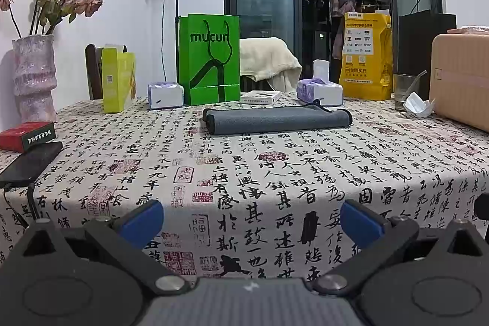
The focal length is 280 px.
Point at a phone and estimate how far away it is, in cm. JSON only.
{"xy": [29, 164], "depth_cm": 32.2}
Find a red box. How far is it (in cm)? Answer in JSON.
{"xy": [25, 136], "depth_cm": 39.5}
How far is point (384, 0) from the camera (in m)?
2.952
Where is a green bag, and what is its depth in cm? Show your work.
Position in the image: (209, 59)
Edges: (175, 59), (239, 59)
Span in the image = 239 - 175 = 64 px
True span ≈ 19.6 cm
Depth = focal length * true span / span in the image = 280 * 19.6 / 64 = 85.8 cm
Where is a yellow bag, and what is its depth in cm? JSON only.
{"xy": [366, 57], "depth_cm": 87.2}
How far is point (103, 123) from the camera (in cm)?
59.9
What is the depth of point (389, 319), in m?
0.043
